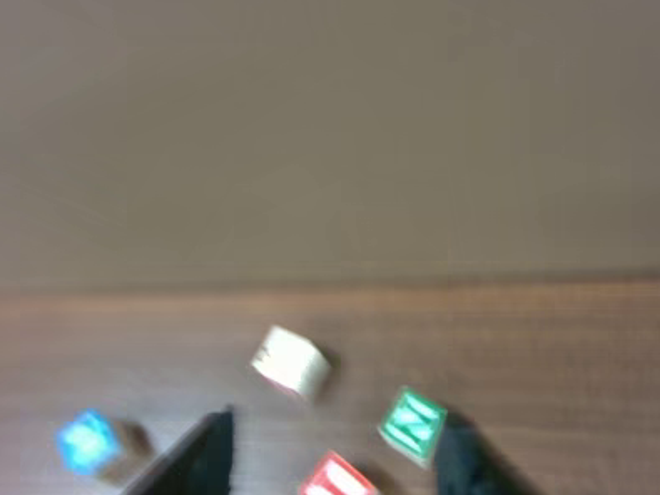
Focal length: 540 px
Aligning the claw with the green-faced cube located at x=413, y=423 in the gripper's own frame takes 4.4 cm to the right and 15.5 cm down.
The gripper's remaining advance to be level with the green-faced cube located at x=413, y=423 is 16.8 cm.
